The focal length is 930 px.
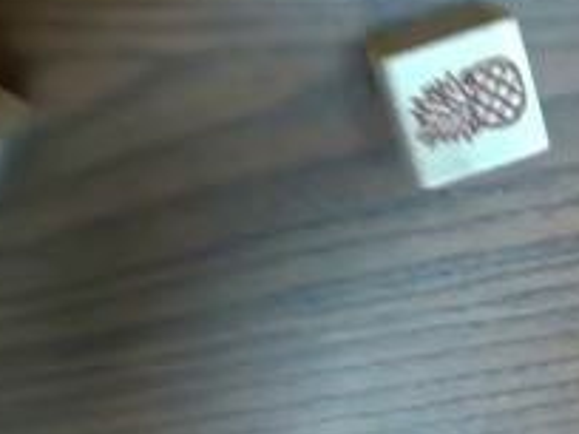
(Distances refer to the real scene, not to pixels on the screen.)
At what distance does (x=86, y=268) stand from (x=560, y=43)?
0.128 metres

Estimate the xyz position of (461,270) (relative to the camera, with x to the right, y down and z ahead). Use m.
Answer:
(0.045, 0.014, 0.237)

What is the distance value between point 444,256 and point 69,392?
3.97 inches

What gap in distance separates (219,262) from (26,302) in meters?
0.047

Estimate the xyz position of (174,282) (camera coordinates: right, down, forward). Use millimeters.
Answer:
(-27, 16, 236)

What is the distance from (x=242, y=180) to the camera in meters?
0.228

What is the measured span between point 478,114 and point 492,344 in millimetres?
78

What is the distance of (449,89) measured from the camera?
19.0 centimetres

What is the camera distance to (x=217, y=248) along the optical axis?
0.233 metres

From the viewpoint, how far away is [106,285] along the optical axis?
0.236 metres

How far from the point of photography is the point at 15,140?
22.0 cm

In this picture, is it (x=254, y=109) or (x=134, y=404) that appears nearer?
(x=254, y=109)

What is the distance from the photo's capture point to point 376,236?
0.233 meters

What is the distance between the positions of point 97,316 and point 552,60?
5.07 inches

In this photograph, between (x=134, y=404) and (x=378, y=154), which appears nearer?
(x=378, y=154)

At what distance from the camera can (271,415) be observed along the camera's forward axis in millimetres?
250

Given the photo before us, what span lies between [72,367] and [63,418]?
15mm

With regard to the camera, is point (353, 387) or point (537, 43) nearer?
point (537, 43)

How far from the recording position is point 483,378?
24.8cm

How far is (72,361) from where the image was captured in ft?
0.796

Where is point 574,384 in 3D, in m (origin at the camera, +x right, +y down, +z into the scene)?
(0.079, 0.046, 0.250)
